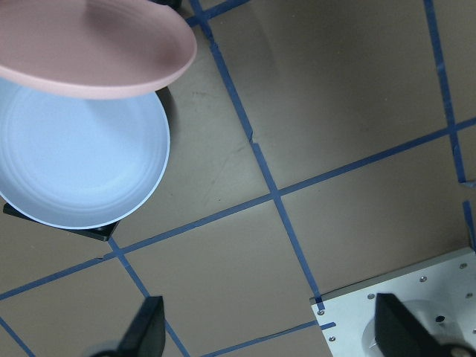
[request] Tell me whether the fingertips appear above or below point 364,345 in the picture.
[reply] Above.
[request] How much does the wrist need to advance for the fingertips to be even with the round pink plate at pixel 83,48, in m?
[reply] About 0.125 m.
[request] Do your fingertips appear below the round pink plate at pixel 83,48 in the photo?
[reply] Yes.
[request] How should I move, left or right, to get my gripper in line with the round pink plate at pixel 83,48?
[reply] Left.
